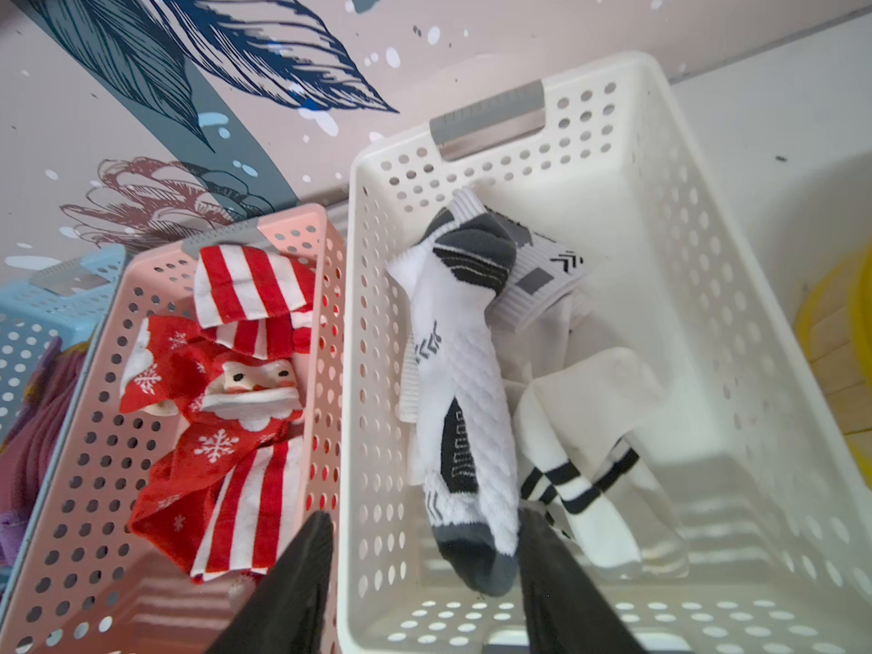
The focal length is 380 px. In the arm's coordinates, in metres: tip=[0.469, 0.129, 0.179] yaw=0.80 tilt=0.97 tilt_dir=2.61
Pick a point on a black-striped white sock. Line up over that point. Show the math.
Black-striped white sock: at (580, 489)
Where the gripper would land: (488, 525)
Offset right in the image ≈ 0.043 m
Offset up in the image ≈ 0.014 m
Image right, in the arm's axes = (cos(yaw), sin(yaw)) = (cos(0.80), sin(0.80)) = (0.697, 0.717)
Image up, in the arm's axes = (-sin(yaw), cos(yaw)) = (-0.717, 0.697)
Move = offset right × image right + offset up × image up = 0.043 × (0.697, 0.717) + 0.014 × (-0.717, 0.697) = (0.020, 0.041) m
Goal = tip + move = (0.469, 0.129) + (0.020, 0.041) = (0.489, 0.170) m
Distance to move = √(0.020² + 0.041²) = 0.046 m
Lined up already (within 0.02 m)? 0.046 ≥ 0.02, so no
